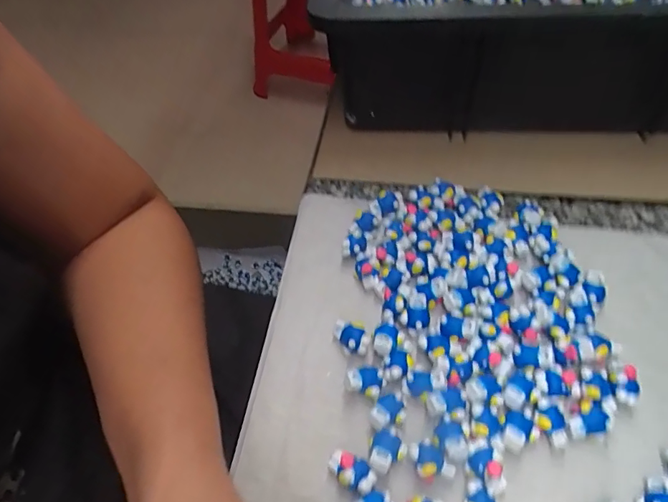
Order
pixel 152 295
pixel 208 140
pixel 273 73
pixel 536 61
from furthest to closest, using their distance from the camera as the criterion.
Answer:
pixel 208 140 → pixel 273 73 → pixel 536 61 → pixel 152 295

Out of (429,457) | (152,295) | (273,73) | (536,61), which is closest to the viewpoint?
(429,457)

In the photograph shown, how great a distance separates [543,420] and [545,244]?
0.10 metres

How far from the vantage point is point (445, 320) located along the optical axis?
25.7 centimetres

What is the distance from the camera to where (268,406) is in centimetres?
24.0

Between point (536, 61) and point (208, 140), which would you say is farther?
point (208, 140)

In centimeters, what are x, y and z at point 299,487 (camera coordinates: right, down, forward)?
(-1.6, 10.7, 21.7)

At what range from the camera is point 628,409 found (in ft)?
0.75

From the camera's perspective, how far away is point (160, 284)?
0.845 ft

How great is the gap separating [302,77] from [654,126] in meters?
1.30

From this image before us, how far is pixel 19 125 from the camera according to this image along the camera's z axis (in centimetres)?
22.7

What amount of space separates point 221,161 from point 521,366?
5.702 ft

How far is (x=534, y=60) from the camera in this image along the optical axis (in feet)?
0.97

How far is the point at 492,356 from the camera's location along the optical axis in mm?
239

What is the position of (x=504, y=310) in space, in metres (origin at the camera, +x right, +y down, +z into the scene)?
(0.090, 0.031, 0.255)

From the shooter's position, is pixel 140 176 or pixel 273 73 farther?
pixel 273 73

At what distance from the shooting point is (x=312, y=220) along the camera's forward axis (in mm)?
306

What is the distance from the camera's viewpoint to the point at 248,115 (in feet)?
5.61

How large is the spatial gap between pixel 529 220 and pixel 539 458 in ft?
0.44

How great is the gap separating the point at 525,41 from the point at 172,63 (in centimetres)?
171.5

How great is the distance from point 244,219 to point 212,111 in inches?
30.74

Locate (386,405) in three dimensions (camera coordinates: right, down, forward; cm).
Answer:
(2.5, 7.3, 22.7)

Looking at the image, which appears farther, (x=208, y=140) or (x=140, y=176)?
(x=208, y=140)
